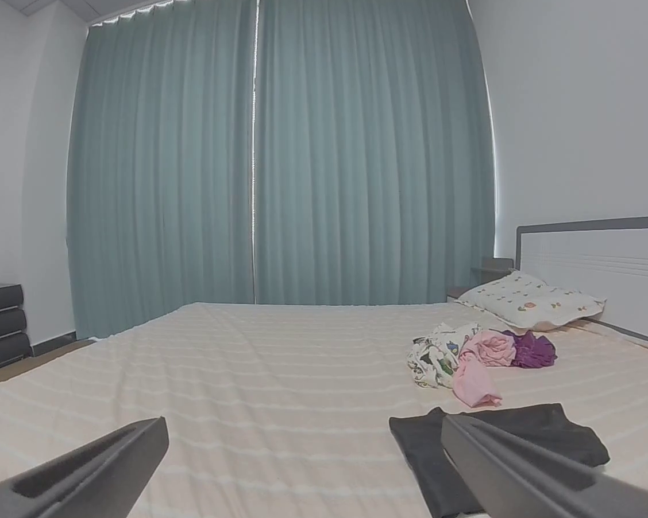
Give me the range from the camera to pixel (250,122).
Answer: 1.93 m
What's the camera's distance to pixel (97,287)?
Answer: 1.98 m
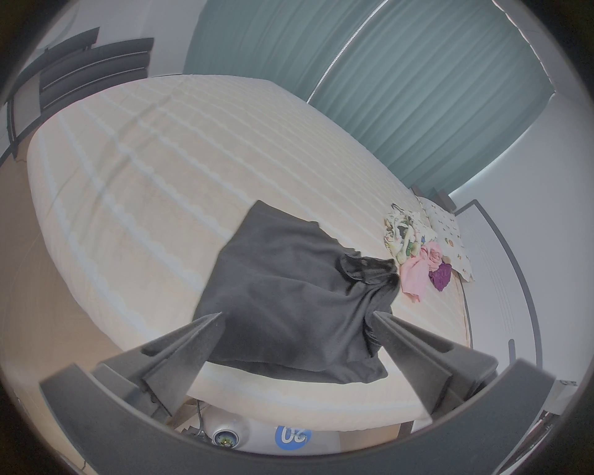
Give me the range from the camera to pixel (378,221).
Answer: 0.48 m
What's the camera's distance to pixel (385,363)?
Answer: 0.23 m
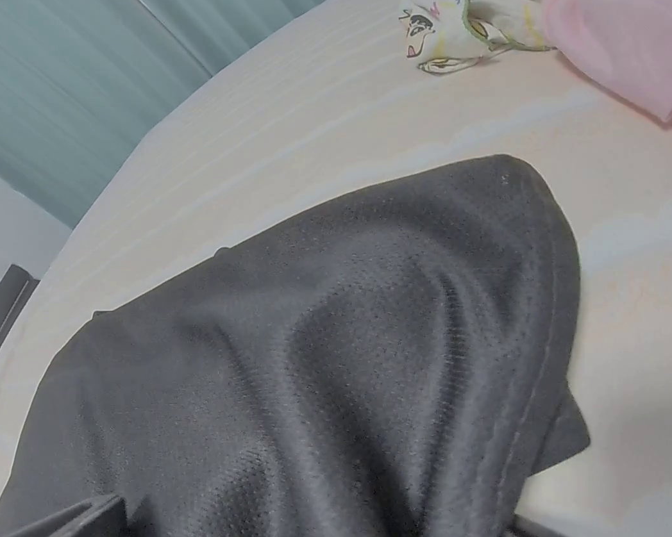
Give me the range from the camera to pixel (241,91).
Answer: 0.51 m
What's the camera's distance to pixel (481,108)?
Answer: 0.16 m
